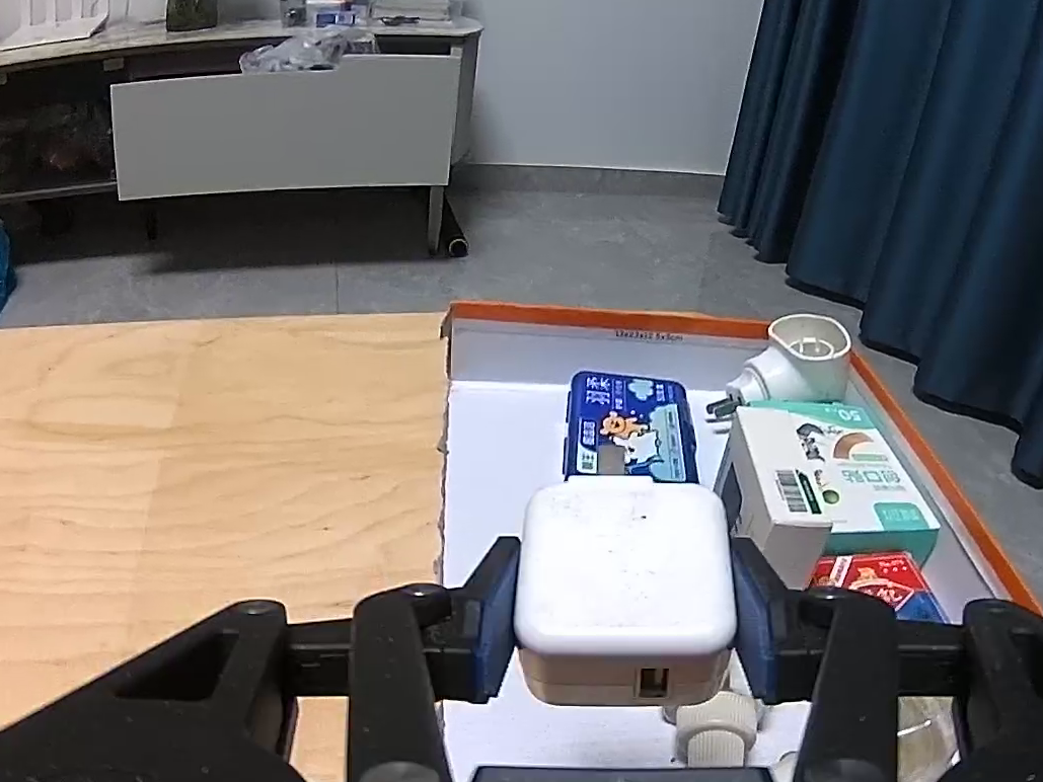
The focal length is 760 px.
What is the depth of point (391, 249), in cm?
143.2
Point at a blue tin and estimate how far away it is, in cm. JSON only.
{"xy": [626, 427], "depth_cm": 34.9}
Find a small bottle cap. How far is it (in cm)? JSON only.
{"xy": [716, 736], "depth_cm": 22.3}
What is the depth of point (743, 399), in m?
0.401
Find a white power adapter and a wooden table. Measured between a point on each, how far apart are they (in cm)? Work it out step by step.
White power adapter: pixel (624, 564), depth ≈ 13.3 cm
Wooden table: pixel (123, 483), depth ≈ 30.1 cm
Offset in the image plane ≈ 24.1 cm
Depth offset = 30.1 − 13.3 = 16.8 cm
Straight-line distance = √(offset in the image plane² + depth offset²) = √(24.1² + 16.8²) = 29.4 cm
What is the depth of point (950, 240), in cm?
123.7
